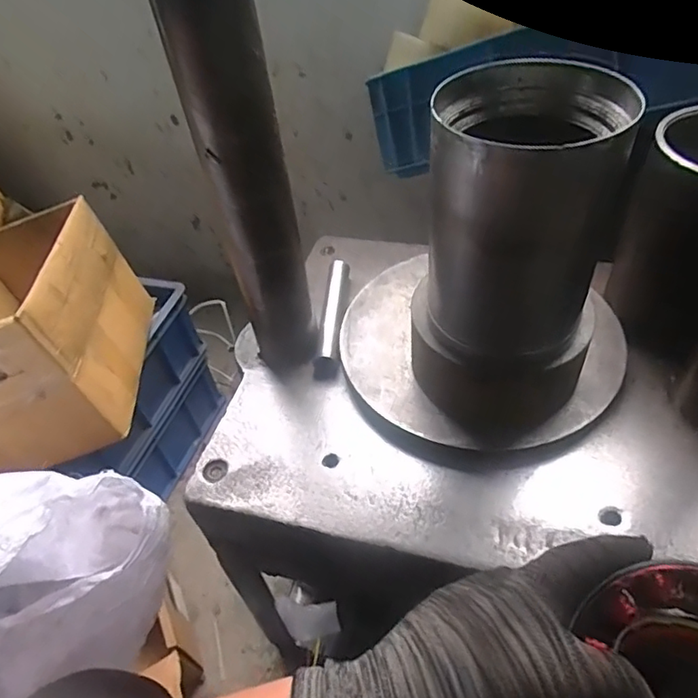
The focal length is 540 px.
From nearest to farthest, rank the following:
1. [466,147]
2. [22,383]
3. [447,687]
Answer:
[447,687], [466,147], [22,383]

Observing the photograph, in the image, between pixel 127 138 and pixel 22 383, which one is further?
pixel 127 138

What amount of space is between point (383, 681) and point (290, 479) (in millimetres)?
230

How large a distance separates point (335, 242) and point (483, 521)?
1.297 ft

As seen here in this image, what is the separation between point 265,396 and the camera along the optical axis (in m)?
0.532

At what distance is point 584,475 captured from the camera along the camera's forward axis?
44.2cm

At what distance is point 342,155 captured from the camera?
40.90 inches

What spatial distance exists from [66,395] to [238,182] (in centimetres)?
35.9

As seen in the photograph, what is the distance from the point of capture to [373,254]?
67.7 centimetres

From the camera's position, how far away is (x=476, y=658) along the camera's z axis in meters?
0.234

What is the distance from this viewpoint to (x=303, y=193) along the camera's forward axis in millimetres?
1118

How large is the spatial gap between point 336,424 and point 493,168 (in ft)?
0.904

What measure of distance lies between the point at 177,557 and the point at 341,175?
764 millimetres

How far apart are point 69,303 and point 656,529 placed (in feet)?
2.067

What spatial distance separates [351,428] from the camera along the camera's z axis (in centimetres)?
49.4

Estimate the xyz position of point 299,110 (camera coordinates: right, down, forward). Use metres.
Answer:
(-0.090, -0.436, 0.993)

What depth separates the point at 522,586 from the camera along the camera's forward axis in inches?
10.10

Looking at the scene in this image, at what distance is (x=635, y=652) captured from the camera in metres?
0.500

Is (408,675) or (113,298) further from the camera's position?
(113,298)

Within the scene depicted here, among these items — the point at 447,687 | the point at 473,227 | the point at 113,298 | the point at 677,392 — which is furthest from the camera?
the point at 113,298

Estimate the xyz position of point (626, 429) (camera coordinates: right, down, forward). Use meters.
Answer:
(0.236, 0.069, 0.464)

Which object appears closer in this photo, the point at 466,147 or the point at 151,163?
the point at 466,147

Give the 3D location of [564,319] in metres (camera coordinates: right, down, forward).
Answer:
(0.158, -0.022, 0.400)
